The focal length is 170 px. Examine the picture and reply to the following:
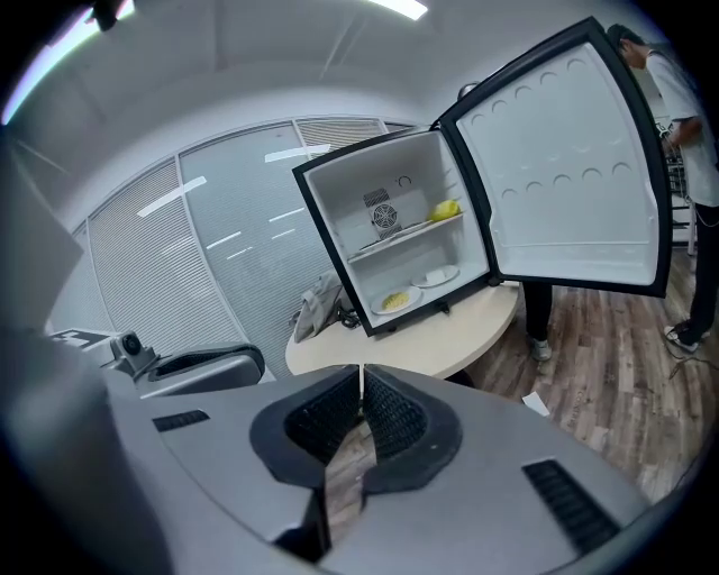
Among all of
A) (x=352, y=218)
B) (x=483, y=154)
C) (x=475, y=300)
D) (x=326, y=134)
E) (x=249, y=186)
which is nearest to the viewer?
(x=483, y=154)

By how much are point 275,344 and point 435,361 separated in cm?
125.3

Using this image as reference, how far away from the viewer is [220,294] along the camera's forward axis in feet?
3.379

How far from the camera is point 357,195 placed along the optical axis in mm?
553

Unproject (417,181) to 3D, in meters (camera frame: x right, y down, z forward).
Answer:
(0.202, -0.369, 0.543)

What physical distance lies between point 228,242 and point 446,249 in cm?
141.8

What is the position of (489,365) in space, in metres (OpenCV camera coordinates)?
(0.831, 0.535, 0.885)

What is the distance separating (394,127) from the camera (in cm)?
182.9

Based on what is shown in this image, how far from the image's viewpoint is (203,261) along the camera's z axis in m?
0.968

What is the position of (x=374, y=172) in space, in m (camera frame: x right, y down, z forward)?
(0.044, -0.361, 0.494)

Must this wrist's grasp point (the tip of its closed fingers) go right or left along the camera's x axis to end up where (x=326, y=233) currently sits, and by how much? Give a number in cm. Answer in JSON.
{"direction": "left", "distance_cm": 7.3}

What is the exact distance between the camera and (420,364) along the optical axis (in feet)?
1.024

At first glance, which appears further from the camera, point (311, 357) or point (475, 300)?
point (311, 357)

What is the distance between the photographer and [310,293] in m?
0.743

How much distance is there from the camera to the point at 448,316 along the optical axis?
16.08 inches

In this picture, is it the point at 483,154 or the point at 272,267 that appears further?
the point at 272,267

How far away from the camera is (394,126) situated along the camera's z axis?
182.9cm

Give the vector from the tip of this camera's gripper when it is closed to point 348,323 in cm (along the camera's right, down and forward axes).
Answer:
(-3.6, 8.9, 47.3)

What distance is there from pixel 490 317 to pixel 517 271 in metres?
0.122

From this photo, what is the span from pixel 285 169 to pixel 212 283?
110.6 cm

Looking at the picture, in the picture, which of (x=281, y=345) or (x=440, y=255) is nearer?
(x=440, y=255)

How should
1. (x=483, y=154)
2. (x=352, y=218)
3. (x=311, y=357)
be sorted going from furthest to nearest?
(x=352, y=218) → (x=311, y=357) → (x=483, y=154)

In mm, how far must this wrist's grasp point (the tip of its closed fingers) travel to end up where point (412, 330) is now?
356

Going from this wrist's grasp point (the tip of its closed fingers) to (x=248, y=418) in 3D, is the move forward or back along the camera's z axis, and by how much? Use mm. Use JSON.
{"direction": "back", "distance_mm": 65}

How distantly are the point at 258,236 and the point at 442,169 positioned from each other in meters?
1.265

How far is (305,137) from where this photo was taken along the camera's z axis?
131.5 cm

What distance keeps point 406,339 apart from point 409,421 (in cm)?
36.8
